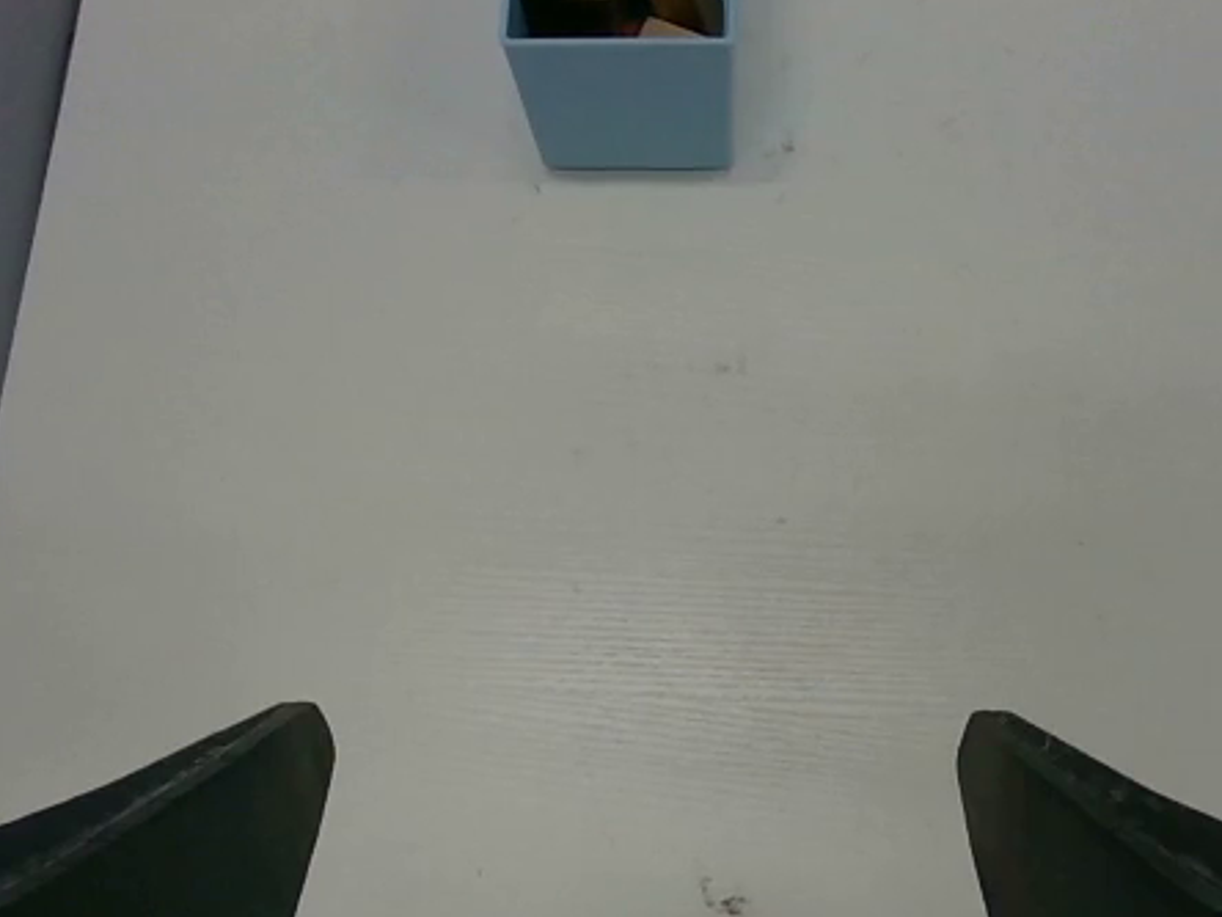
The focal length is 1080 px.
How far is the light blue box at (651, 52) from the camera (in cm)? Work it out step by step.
True size ~ 7.2 cm
Edges: (507, 52), (733, 52)
Apparent size = 733 - 507 = 226 px
Depth = focal length * true size / apparent size = 1080 * 7.2 / 226 = 34.4 cm
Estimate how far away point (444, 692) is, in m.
0.369
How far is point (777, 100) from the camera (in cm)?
40.2
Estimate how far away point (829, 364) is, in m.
0.382
